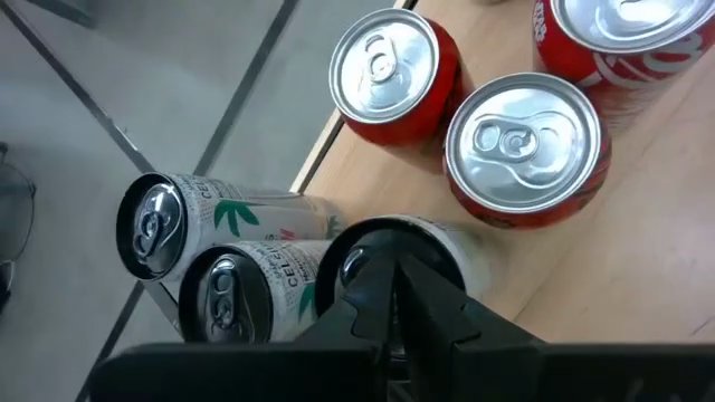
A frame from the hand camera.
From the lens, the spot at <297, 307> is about 151 millimeters away.
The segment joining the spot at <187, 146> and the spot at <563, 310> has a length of 1774 millimeters.
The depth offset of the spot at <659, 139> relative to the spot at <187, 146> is -1458 millimeters.
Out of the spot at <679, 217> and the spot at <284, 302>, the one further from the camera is the spot at <679, 217>.
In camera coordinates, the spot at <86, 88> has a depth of 2133 millimeters.
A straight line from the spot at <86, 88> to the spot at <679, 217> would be 2735 millimeters long.
